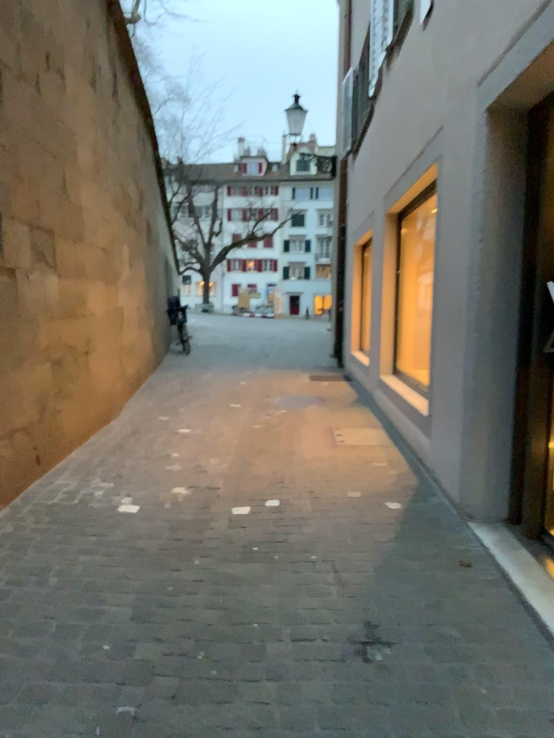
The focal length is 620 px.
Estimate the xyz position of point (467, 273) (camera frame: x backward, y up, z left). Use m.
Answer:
(-3.20, 0.45, -1.00)

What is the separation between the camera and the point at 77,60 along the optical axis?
16.2 ft

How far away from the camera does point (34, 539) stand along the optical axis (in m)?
2.99

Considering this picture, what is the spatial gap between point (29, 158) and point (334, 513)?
289 cm

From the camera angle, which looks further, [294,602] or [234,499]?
[234,499]

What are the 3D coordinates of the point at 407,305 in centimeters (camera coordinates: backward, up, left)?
(-433, 39, -92)

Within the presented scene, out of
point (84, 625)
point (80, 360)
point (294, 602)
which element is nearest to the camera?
point (84, 625)

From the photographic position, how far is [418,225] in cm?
411

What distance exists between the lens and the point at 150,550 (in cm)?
292

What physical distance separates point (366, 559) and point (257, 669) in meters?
0.93

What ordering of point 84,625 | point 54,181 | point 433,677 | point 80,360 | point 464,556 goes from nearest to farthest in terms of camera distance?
point 433,677, point 84,625, point 464,556, point 54,181, point 80,360

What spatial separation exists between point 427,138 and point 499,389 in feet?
5.90

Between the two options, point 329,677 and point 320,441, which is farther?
point 320,441

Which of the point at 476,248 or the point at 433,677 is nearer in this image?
the point at 433,677

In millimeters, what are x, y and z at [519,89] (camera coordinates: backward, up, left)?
(-2734, 1206, -1080)

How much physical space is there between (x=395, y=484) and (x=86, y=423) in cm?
250

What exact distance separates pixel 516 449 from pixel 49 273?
3111 mm

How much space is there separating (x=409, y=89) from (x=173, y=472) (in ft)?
10.9

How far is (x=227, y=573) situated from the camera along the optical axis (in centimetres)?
270

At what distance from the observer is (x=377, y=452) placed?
4594 millimetres

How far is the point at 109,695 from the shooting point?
190 cm

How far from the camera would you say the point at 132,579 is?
2633mm

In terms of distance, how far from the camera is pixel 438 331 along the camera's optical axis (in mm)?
3371
